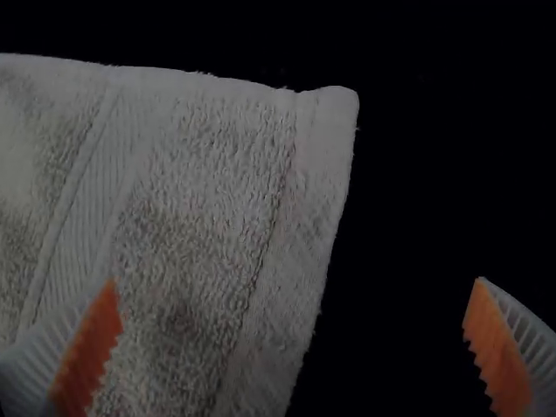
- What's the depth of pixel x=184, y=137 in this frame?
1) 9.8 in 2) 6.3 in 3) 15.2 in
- 2
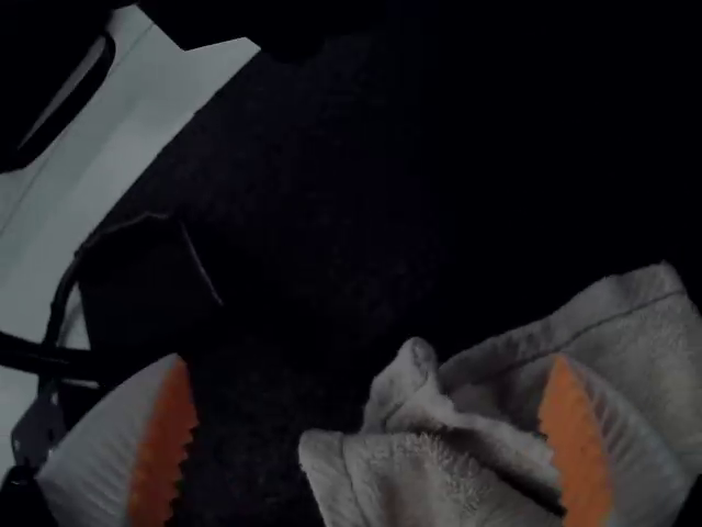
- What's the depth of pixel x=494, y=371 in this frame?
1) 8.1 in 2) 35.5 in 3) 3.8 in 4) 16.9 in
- 1
